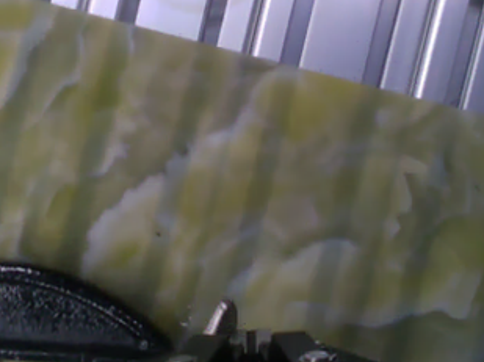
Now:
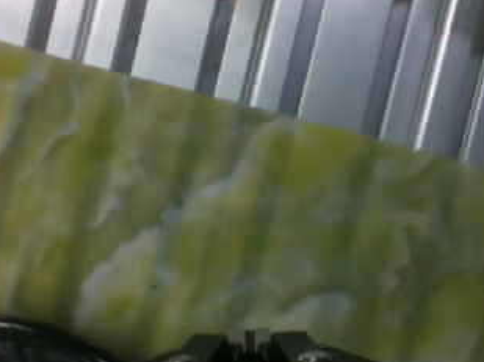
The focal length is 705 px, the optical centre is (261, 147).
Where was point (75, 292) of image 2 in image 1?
[82, 238]
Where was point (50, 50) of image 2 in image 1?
[56, 1]
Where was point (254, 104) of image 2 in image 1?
[257, 53]
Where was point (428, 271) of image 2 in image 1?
[430, 217]
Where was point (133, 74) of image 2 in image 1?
[138, 24]
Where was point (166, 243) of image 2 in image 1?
[171, 191]
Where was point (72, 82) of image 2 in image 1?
[78, 31]
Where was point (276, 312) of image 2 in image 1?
[280, 258]
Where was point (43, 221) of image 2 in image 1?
[49, 169]
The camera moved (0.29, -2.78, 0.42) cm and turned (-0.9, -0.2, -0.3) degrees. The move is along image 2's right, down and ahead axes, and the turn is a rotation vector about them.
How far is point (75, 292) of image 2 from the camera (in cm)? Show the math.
Same point in image 1: (82, 238)
Lens distortion: small
Corrected for the turn = (82, 238) rotated by (0.9, 0.2, 0.3) degrees = (85, 226)
Disparity in y = 226 - 292 = -66 px
Pixels from centre = 226 - 147 = 79 px
Depth = (focal length * move down - pixels from centre * move ahead) / disparity = (705 * (-2.78) - 79 * 0.42) / (-66) = (-1959.9 - 33.18) / (-66) = -1993.08 / (-66) = 30.2 cm
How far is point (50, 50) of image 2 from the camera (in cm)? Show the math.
Same point in image 1: (56, 1)
Lens distortion: small
Corrected for the turn = (56, 1) rotated by (0.9, 0.2, 0.3) degrees = (59, -12)
Disparity in y = -12 - 50 = -62 px
Pixels from centre = -12 - 147 = -159 px
Depth = (focal length * move down - pixels from centre * move ahead) / disparity = (705 * (-2.78) - (-159) * 0.42) / (-62) = (-1959.9 - (-66.78)) / (-62) = -1893.12 / (-62) = 30.5 cm
